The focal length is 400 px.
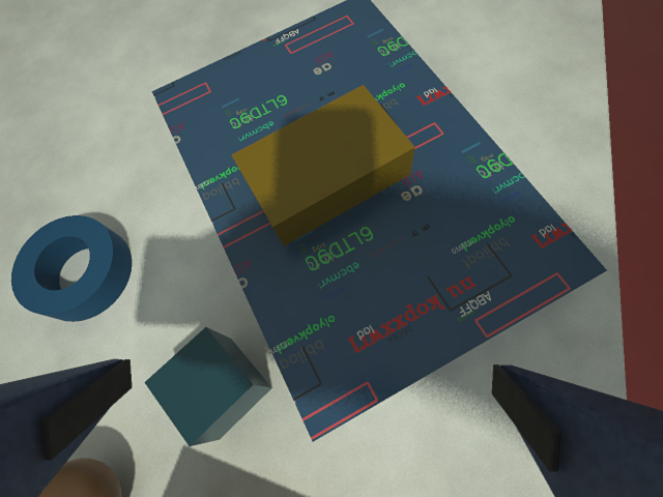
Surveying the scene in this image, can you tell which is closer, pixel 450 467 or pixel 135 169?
pixel 450 467

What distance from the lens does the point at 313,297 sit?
184 millimetres

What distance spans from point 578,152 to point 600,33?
0.325 feet

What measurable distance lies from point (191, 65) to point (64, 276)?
17.1 centimetres

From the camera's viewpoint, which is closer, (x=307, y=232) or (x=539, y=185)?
(x=307, y=232)

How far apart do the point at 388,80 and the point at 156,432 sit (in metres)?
0.23

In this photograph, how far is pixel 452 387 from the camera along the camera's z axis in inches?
7.71

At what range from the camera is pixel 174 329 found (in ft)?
0.72

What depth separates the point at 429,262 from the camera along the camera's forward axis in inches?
7.28

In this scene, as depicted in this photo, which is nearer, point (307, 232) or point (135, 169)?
point (307, 232)

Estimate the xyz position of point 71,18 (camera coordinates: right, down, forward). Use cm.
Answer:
(-21.3, -18.9, 32.6)

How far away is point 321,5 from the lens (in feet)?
0.99

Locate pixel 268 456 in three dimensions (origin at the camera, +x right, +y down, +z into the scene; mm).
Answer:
(-30, 101, 193)

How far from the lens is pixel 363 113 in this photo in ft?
0.63

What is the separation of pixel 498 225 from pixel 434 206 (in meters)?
0.03

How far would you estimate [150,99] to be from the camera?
0.934 feet

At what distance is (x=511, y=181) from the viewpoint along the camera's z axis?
0.643ft
